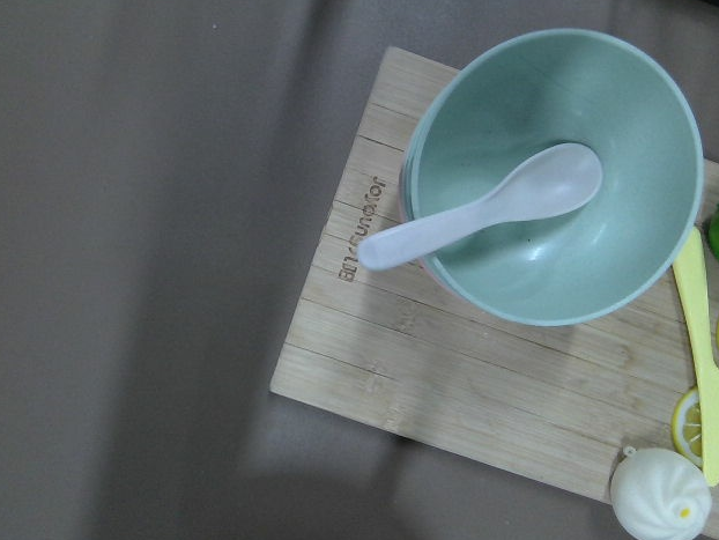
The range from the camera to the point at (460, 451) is 35.0 cm.
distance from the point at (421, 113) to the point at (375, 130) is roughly 3.2 cm
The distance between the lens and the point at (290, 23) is 35.6 cm.
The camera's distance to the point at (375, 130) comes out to 34.7 cm.
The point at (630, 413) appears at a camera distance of 35.3 cm.
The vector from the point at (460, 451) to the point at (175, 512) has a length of 19.1 cm.
